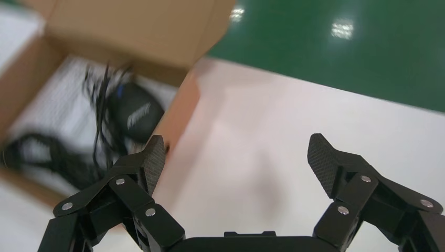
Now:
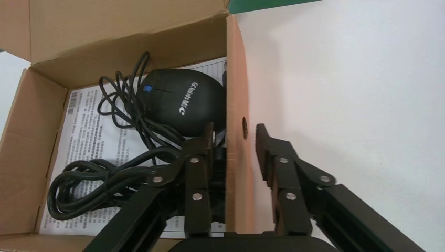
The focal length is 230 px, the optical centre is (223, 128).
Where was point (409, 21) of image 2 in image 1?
[337, 109]
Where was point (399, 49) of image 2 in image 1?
[324, 127]
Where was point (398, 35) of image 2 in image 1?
[327, 117]
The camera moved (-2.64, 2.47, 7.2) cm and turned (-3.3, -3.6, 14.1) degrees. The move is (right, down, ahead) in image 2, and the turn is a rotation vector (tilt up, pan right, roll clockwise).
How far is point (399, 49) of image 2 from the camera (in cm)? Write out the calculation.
Match in image 1: (324, 127)
Lens distortion: small
Corrected for the turn = (324, 127) rotated by (3.3, 3.6, -14.1) degrees = (337, 86)
Parallax in x = 337 - 399 = -62 px
Pixels from centre = 337 - 223 = 114 px
Depth = (focal length · move right - pixels from centre · move ahead) / parallax = (230 · (-2.64) - 114 · 7.2) / (-62) = (-607.2 - 820.8) / (-62) = -1428 / (-62) = 23.0 cm
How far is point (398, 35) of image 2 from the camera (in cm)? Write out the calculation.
Match in image 1: (327, 117)
Lens distortion: small
Corrected for the turn = (327, 117) rotated by (3.3, 3.6, -14.1) degrees = (338, 75)
Parallax in x = 338 - 398 = -60 px
Pixels from centre = 338 - 223 = 115 px
Depth = (focal length · move right - pixels from centre · move ahead) / parallax = (230 · (-2.64) - 115 · 7.2) / (-60) = (-607.2 - 828) / (-60) = -1435.2 / (-60) = 23.9 cm
